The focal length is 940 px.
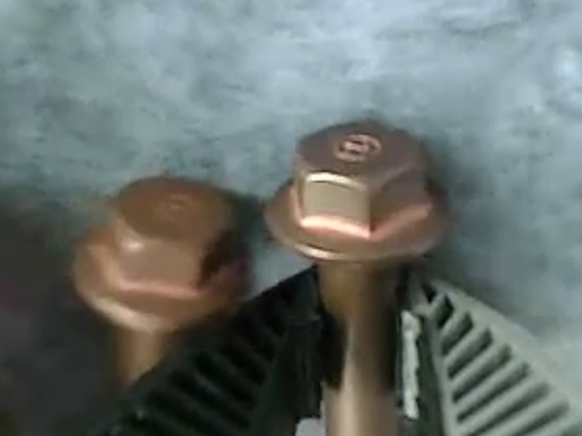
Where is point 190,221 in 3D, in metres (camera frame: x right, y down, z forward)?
(-0.012, 0.000, 0.111)

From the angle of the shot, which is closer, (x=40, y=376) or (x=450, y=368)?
(x=450, y=368)

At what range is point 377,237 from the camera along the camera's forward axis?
0.101 meters

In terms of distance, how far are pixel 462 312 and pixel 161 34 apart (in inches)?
1.89

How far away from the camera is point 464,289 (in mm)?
120

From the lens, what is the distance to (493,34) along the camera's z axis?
4.08 inches

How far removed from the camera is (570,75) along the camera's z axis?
0.104 metres

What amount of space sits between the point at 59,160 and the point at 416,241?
4.7 cm

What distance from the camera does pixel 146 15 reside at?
10.9cm

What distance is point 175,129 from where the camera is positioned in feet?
0.380

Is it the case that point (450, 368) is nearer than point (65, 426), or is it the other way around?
point (450, 368)

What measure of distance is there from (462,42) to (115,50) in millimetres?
41

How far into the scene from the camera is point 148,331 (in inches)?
4.37

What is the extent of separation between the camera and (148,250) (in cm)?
10.8

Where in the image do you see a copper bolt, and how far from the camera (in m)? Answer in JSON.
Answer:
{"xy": [358, 196], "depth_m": 0.098}

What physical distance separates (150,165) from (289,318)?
26 millimetres

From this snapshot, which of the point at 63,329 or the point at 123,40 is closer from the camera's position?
the point at 123,40

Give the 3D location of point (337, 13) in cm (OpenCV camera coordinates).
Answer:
(0.5, -2.3, 10.5)
